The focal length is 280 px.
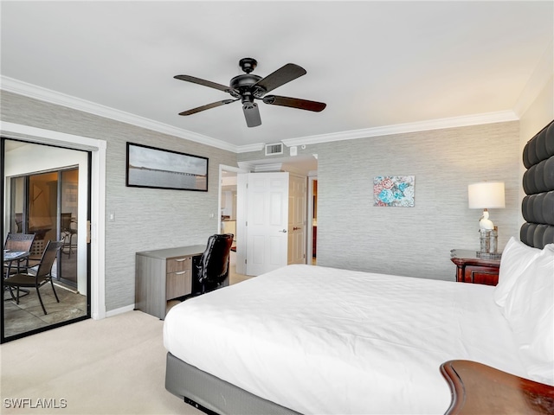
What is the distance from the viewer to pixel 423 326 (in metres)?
1.52

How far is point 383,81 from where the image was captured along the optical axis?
2.62 meters

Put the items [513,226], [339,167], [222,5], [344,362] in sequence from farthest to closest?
[339,167], [513,226], [222,5], [344,362]

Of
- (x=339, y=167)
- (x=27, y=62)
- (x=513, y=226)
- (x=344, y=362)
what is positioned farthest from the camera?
(x=339, y=167)

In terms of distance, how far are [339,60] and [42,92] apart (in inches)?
115

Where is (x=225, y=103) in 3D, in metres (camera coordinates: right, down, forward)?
(-0.41, -0.84, 2.27)

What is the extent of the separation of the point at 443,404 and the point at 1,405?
8.74 ft

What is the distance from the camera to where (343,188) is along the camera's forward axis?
4.41m

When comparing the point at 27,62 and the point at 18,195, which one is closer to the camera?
the point at 27,62

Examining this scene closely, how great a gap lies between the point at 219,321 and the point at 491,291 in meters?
2.00

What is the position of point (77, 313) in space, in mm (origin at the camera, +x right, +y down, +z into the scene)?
(-2376, 1263, 3369)

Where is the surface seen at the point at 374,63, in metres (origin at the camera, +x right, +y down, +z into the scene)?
(0.79, -1.17, 2.30)

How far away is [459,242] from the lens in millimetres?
3615

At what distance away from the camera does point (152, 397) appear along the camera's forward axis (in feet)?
6.57

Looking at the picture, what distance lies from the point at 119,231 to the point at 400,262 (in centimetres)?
375

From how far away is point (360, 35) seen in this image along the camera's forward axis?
194 cm

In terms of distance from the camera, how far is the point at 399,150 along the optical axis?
4.00 m

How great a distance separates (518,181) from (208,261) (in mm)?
3840

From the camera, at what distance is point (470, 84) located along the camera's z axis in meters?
2.65

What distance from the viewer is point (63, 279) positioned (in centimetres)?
346

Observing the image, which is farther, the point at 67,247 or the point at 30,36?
the point at 67,247

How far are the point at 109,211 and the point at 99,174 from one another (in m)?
0.46
